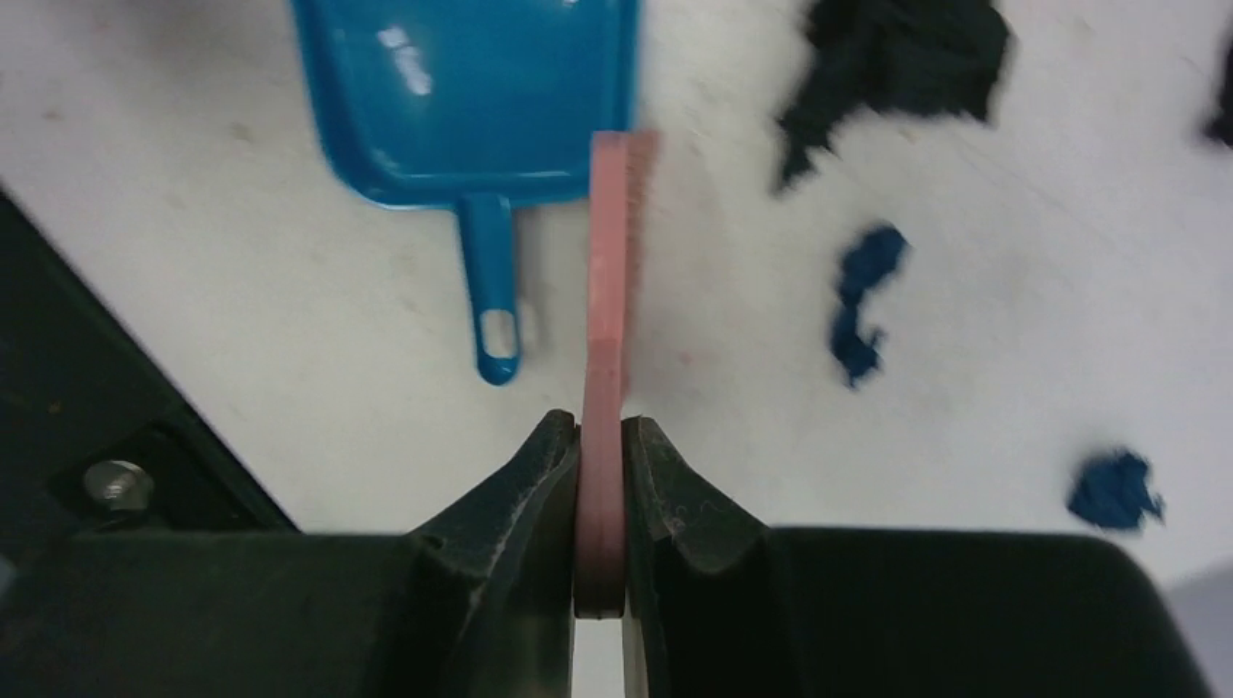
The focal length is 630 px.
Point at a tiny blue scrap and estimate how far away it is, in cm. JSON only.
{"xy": [1111, 502], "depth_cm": 31.3}
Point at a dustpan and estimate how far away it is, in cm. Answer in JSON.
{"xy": [468, 87], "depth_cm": 24.1}
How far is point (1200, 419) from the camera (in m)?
0.316
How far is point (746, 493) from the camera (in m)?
0.324
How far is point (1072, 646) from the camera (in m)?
0.029
